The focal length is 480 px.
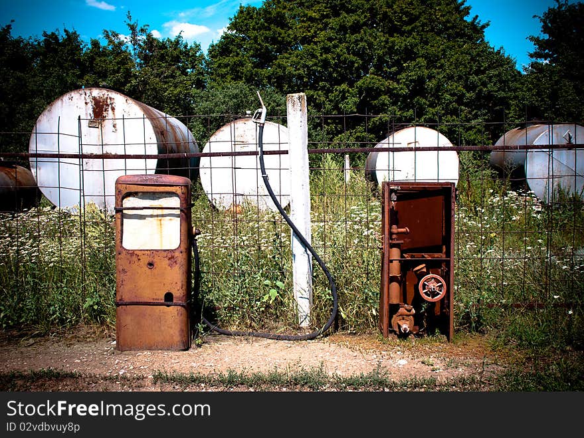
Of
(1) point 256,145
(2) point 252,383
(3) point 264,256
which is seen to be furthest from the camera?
(1) point 256,145

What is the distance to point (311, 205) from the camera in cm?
946

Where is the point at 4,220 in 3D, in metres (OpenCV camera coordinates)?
(-4.86, 0.03, 8.06)

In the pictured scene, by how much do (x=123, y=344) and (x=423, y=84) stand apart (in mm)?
21337

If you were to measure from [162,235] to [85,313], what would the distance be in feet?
5.30

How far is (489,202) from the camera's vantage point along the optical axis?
735cm

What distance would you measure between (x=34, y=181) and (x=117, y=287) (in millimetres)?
10404

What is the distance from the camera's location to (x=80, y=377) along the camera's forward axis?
12.9 feet

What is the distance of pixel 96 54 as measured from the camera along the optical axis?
2438 centimetres

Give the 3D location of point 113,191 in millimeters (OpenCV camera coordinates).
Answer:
(-3693, -562, 9834)

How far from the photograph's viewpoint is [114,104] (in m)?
10.1

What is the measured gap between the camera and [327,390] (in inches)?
142

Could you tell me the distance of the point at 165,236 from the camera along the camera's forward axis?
14.1 feet

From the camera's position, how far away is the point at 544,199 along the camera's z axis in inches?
376

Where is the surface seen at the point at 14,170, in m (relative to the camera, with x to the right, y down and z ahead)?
(-7.41, -1.30, 12.73)

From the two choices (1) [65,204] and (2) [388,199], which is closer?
(2) [388,199]

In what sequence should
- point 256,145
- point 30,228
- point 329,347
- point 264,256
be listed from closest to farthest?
point 329,347, point 264,256, point 30,228, point 256,145

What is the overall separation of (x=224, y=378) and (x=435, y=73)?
850 inches

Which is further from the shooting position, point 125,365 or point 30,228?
point 30,228

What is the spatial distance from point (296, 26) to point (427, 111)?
852cm

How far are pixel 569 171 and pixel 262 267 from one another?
28.9 feet

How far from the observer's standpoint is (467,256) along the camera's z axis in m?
5.53

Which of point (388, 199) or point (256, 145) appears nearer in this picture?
point (388, 199)
